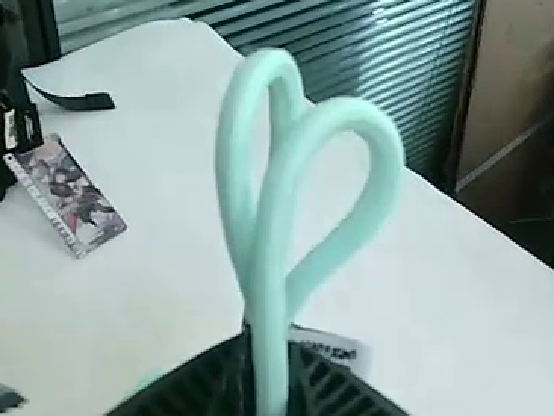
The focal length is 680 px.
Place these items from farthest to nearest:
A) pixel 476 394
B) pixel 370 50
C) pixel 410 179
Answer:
pixel 370 50 → pixel 410 179 → pixel 476 394

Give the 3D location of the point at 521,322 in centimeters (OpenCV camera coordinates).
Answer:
(18.5, 8.7, 50.7)

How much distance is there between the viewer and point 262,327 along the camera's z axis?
0.123 metres

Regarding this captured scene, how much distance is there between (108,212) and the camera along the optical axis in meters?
0.555

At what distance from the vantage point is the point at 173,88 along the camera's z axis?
2.287ft

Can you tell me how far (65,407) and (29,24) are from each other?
440 mm

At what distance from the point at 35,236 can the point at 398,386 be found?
301 mm

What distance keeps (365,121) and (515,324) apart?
432 millimetres

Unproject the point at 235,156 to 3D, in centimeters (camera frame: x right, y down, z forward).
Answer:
(-0.7, -0.9, 12.3)

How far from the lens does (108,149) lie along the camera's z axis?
0.622 meters

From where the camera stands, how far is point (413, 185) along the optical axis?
615mm

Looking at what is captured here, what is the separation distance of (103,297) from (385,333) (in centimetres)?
20.8

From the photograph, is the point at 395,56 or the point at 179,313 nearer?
the point at 179,313

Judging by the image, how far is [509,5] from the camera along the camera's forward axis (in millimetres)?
1098

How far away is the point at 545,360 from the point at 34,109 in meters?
0.435

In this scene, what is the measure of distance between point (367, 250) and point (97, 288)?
0.699 feet

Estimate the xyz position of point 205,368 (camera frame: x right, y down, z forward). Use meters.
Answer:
(-0.013, 0.029, 0.121)

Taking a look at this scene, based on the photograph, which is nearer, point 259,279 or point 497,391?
point 259,279

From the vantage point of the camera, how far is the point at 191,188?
0.594 metres

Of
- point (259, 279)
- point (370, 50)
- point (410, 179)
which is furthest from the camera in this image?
point (370, 50)

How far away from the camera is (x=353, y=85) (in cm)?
112.5

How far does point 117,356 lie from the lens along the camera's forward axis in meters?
0.467

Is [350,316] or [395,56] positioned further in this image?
[395,56]
